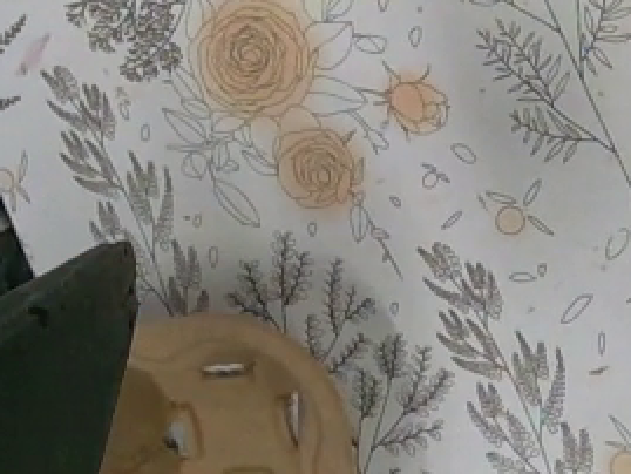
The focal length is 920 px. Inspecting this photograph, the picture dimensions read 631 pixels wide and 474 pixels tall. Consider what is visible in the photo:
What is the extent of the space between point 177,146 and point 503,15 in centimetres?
11.7

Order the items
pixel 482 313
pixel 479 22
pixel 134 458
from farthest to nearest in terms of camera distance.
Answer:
pixel 134 458, pixel 482 313, pixel 479 22

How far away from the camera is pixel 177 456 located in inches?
13.36

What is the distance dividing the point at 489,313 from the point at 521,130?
2.38 inches

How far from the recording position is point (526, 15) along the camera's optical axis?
0.889ft

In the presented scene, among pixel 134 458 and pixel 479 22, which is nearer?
pixel 479 22

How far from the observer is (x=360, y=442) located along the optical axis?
32.2 centimetres

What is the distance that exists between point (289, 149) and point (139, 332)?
0.074 m

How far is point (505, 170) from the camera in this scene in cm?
28.5

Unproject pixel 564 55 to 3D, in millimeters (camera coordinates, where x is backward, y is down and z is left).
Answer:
(-271, -55, -75)

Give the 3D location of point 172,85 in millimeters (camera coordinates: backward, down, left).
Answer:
(-309, -51, 47)

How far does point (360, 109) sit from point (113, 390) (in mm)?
167

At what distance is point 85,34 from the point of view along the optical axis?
0.314 metres

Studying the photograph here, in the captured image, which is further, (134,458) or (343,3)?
(134,458)

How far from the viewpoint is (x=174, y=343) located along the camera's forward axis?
283 millimetres

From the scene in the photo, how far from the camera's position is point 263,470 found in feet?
1.095

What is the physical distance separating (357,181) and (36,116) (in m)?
0.116

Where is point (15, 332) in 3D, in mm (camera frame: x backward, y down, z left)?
(-109, 10, 34)

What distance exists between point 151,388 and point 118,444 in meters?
0.025

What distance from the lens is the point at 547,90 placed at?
0.275m

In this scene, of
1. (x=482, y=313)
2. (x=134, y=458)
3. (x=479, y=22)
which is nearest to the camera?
(x=479, y=22)

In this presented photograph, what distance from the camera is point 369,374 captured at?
315 mm
